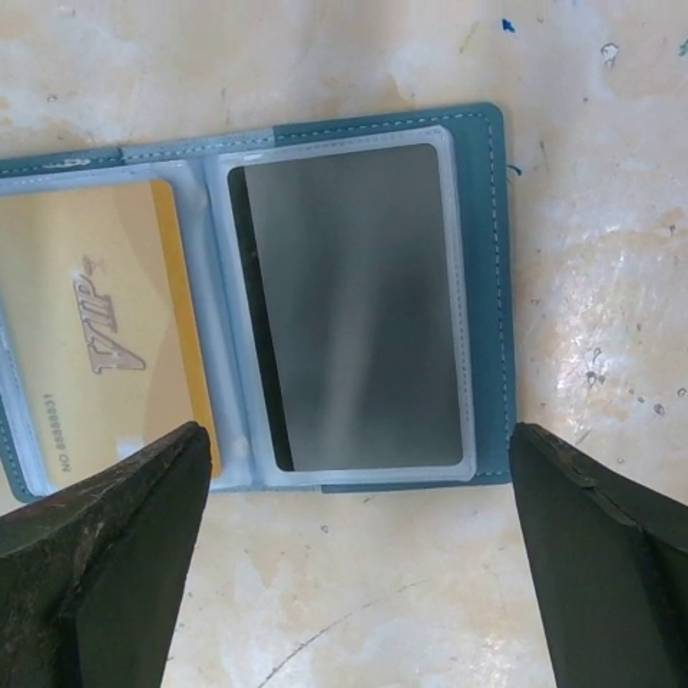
Input: To keep away from the yellow card, should the gripper head left or head right?
Output: Right
Input: Going straight, would the gripper go more than 4 cm wide of the card holder seen at (x=317, y=232)? Return a boolean.
Output: False
